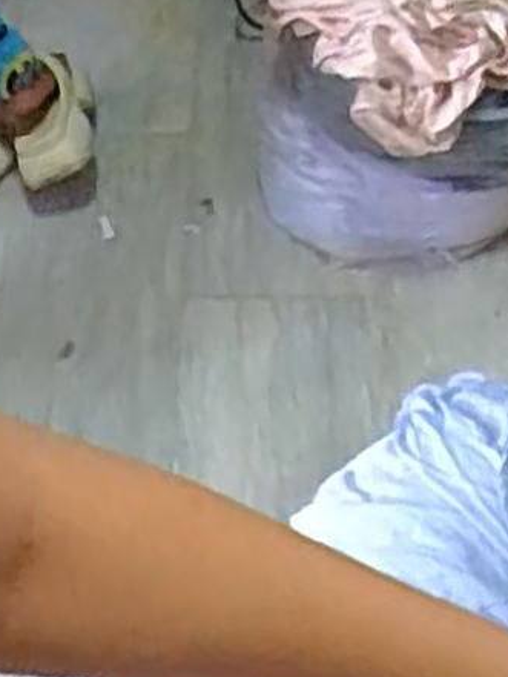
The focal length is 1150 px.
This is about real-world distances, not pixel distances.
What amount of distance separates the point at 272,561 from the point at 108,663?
0.06 meters

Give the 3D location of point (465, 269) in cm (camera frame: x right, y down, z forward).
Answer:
(30.5, -9.9, 163.4)

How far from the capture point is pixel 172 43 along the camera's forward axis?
1.81 metres

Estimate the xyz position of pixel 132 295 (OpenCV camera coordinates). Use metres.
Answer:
(-0.174, -0.062, 1.666)

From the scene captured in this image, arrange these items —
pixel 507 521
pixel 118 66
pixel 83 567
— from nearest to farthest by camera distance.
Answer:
1. pixel 83 567
2. pixel 507 521
3. pixel 118 66

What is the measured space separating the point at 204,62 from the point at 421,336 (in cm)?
57.7

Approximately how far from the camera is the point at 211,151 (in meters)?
1.76

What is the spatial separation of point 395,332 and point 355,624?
1195 millimetres

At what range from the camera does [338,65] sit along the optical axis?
1.37m

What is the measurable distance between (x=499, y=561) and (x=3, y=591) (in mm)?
512

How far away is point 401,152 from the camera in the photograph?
1420mm

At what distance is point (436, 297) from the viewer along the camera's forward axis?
1.60m

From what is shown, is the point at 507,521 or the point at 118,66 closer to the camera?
the point at 507,521

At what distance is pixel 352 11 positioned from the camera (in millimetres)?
1360

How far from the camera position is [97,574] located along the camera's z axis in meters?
0.36

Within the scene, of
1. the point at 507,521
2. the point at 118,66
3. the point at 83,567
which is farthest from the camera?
the point at 118,66

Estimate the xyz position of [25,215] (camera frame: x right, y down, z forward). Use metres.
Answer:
(-0.332, -0.179, 1.692)

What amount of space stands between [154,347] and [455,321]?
0.42 m

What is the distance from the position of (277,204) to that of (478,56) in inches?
16.30

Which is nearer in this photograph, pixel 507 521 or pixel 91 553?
pixel 91 553

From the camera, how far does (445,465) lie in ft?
2.92

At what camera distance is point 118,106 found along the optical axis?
178.2 centimetres
